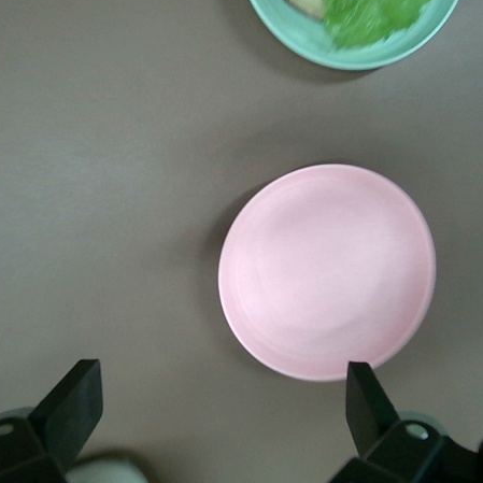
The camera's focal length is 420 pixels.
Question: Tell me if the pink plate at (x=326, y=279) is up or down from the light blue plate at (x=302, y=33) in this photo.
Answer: down

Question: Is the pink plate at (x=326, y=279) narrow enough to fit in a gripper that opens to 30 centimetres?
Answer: yep

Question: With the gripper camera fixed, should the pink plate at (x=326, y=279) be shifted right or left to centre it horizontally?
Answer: left

